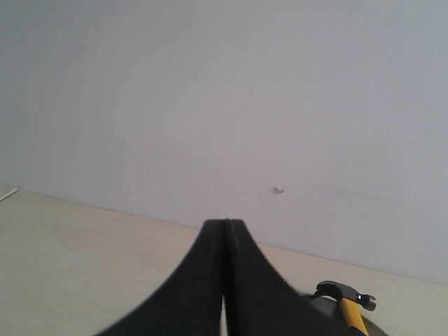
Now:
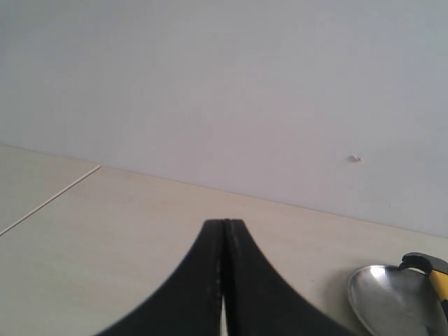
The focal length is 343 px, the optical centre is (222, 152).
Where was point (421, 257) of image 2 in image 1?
[333, 285]
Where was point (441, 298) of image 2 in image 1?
[348, 325]
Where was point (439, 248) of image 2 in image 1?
[350, 276]
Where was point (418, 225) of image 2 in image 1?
[333, 254]
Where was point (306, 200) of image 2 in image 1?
hidden
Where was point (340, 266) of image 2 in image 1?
hidden
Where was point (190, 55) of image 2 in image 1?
[125, 82]
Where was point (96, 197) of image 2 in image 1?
[9, 225]
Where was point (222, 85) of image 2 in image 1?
[156, 113]
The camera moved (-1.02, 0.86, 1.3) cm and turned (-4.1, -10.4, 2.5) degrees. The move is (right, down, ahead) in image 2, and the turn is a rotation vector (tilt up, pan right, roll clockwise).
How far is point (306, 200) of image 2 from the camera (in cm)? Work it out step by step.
Match in image 1: hidden, so can't triangulate
Depth by eye ≈ 69.7 cm
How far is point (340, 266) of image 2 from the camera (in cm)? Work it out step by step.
Match in image 1: hidden, so can't triangulate
Depth by eye ≈ 53.3 cm
